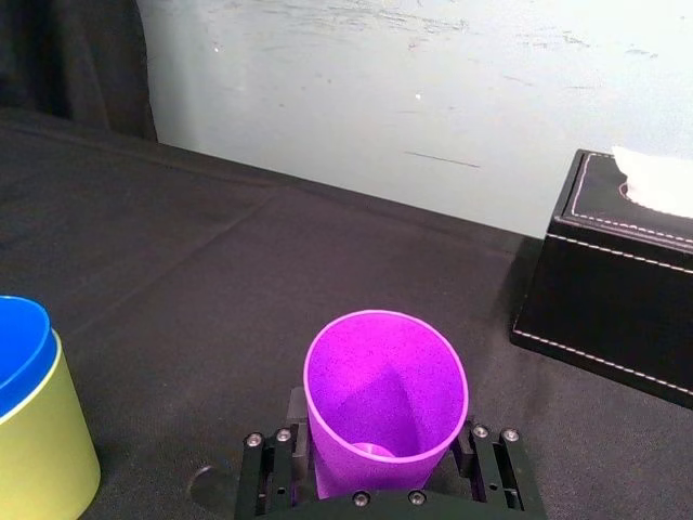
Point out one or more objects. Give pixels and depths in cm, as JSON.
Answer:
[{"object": "purple cup", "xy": [383, 395], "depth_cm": 18.7}]

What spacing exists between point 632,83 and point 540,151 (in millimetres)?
127

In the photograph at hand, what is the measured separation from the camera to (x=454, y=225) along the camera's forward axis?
1.338 ft

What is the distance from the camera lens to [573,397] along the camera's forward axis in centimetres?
24.9

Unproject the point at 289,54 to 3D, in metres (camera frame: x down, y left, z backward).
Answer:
(-0.355, 0.102, -0.709)

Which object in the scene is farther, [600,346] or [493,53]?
[493,53]

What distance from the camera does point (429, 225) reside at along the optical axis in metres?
0.407

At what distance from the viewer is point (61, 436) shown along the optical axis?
16.3cm

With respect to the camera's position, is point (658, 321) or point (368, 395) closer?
point (368, 395)

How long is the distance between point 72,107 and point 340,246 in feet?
2.287

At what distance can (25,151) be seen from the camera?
0.537m

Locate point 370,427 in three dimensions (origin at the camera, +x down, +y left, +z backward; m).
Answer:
(0.075, -0.009, -0.198)

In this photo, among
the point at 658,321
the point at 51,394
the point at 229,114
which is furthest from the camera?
the point at 229,114

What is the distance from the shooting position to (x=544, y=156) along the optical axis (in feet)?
1.956

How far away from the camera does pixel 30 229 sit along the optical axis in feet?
1.269

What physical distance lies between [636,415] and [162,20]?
3.098 ft

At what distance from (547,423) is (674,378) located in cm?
7.7

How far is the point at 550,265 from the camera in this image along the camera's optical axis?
0.242m
